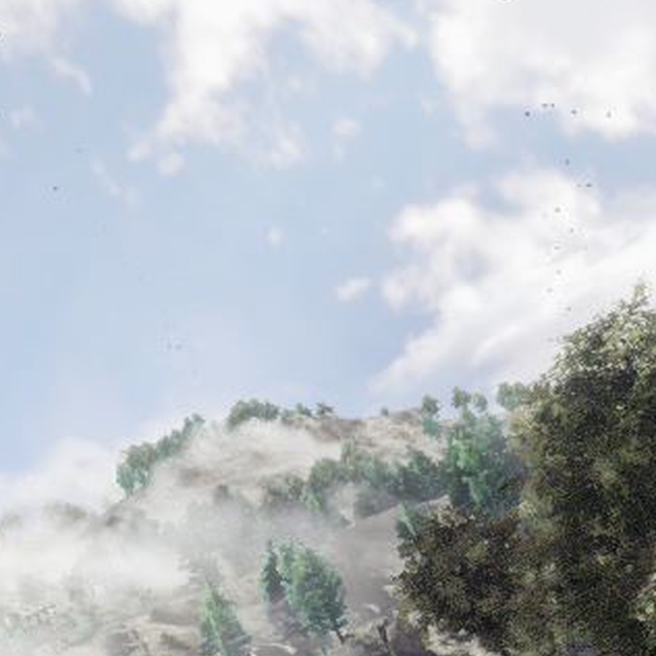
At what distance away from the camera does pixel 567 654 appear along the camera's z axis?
91.6ft

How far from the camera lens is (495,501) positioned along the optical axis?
5621cm

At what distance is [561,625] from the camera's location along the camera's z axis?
10105 mm

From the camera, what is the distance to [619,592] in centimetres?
944

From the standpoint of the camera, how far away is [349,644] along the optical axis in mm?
47830

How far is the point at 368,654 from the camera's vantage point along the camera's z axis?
45448mm

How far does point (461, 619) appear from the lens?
2428 centimetres

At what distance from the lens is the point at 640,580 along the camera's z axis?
28.9 ft
